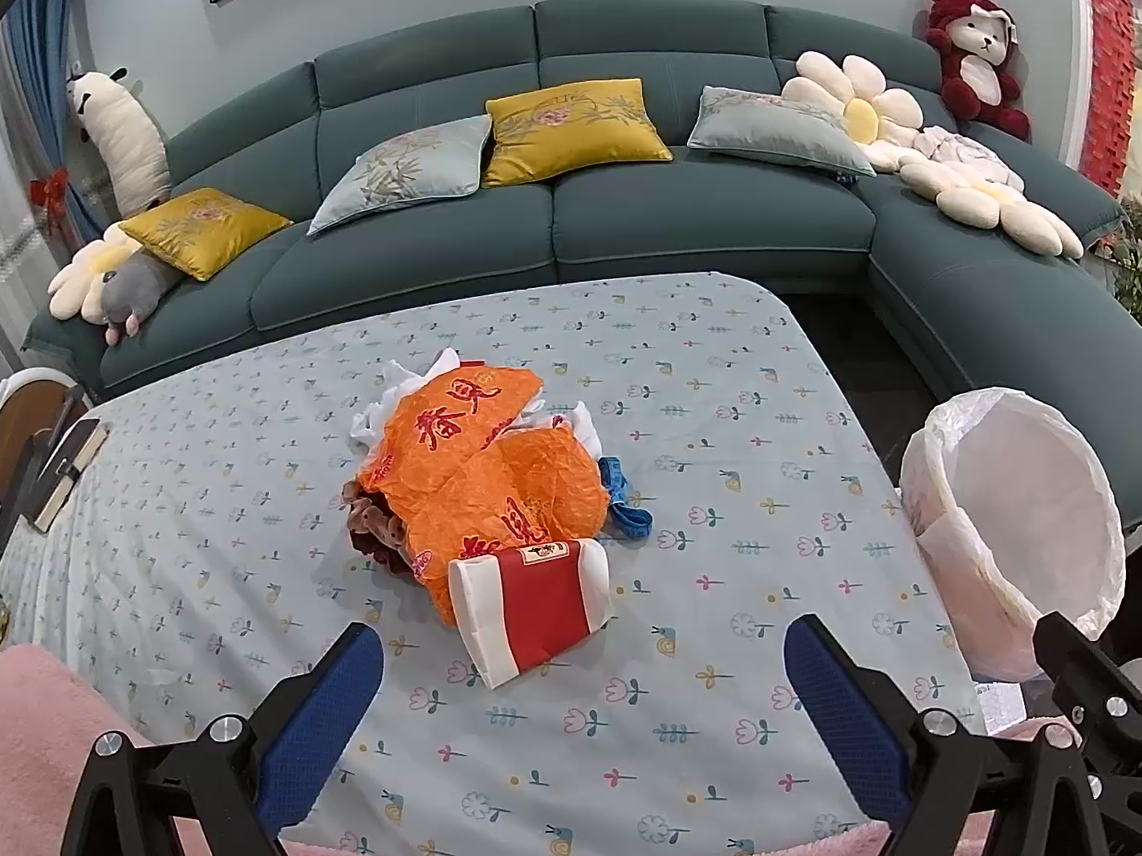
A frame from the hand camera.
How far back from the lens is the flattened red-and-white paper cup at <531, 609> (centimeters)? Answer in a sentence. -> Measured from the camera, the flattened red-and-white paper cup at <531, 609> is 26.0 centimeters away.
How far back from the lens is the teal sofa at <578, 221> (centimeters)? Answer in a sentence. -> Measured from the camera, the teal sofa at <578, 221> is 86.5 centimeters away.
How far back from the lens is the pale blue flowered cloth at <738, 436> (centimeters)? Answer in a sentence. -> Measured from the camera, the pale blue flowered cloth at <738, 436> is 38.0 centimeters away.
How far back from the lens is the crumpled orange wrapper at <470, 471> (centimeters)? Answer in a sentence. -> Measured from the camera, the crumpled orange wrapper at <470, 471> is 27.9 centimeters away.
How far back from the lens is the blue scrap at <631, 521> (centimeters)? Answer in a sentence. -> Measured from the camera, the blue scrap at <631, 521> is 33.4 centimeters away.
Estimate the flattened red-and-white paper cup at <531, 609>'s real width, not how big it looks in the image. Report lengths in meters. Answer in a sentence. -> The flattened red-and-white paper cup at <531, 609> measures 0.087 meters across.
